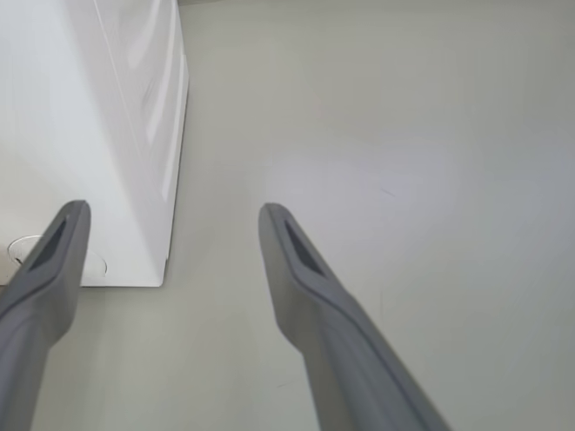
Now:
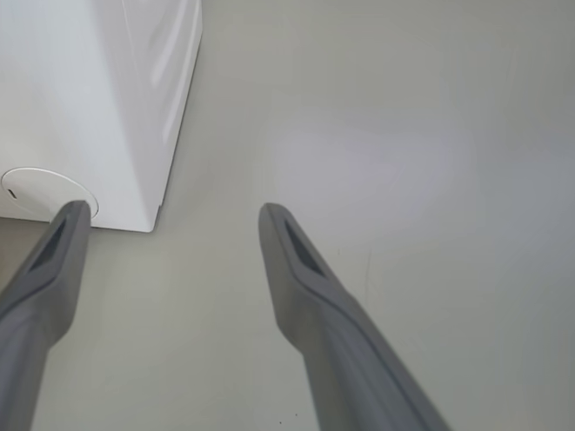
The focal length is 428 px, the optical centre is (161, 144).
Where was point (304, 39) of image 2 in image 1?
[287, 79]
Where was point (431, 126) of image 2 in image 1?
[419, 152]
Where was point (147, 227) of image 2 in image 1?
[156, 281]
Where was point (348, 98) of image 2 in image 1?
[336, 133]
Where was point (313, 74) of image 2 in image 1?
[299, 112]
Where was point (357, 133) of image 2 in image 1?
[349, 166]
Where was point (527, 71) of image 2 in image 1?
[503, 89]
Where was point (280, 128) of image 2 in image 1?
[274, 168]
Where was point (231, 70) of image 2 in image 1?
[221, 116]
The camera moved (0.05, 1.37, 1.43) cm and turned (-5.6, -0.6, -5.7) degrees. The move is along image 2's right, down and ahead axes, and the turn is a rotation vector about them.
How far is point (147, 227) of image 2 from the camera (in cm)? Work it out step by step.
Match in image 1: (156, 281)
Lens distortion: small
Corrected for the turn = (156, 281) rotated by (5.6, 0.6, 5.7) degrees = (149, 235)
Disparity in y = 235 - 227 = 8 px, too small to triangulate
Estimated depth ≈ 45.9 cm
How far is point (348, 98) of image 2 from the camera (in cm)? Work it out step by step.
Match in image 1: (336, 133)
Lens distortion: small
Corrected for the turn = (336, 133) rotated by (5.6, 0.6, 5.7) degrees = (345, 109)
Disparity in y = 109 - 98 = 11 px
Pixels from centre = 109 - 144 = -35 px
Depth = (focal length × move down - pixels from centre × move ahead) / disparity = (428 × 1.37 - (-35) × 1.43) / 11 = (586.36 - (-50.05)) / 11 = 636.41 / 11 = 57.9 cm
